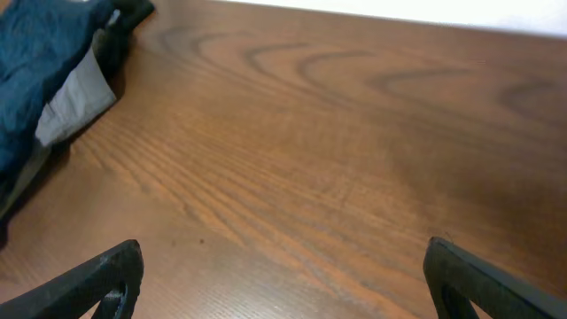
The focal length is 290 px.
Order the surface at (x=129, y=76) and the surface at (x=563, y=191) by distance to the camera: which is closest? the surface at (x=563, y=191)
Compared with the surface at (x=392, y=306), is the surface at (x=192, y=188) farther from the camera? yes
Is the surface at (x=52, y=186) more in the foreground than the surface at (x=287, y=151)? no
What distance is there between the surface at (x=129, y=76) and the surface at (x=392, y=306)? 51.5cm
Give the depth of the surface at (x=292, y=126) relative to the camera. 36.4cm
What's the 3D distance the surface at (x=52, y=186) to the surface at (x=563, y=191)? 63.8cm
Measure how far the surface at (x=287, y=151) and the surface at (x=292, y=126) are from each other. 3.5cm
